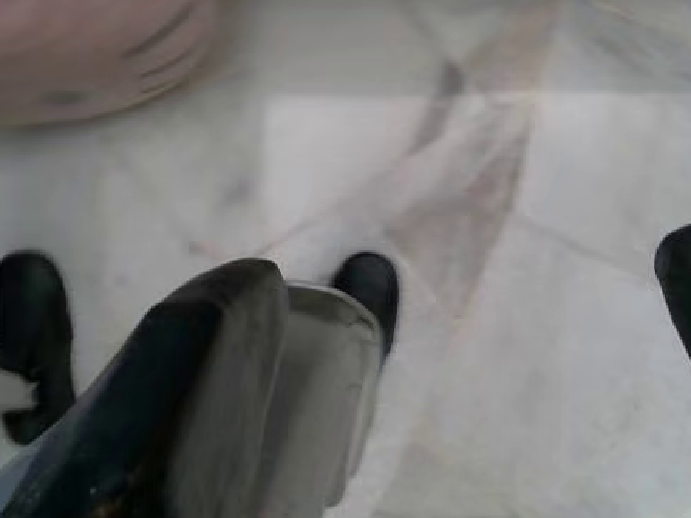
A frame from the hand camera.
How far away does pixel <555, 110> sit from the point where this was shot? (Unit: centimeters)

61.0 cm.

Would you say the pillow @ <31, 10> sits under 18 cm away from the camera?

No.

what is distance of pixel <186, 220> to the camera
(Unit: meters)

0.643 m.

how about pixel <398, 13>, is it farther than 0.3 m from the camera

Yes.

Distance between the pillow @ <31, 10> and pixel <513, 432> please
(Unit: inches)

21.6 in.

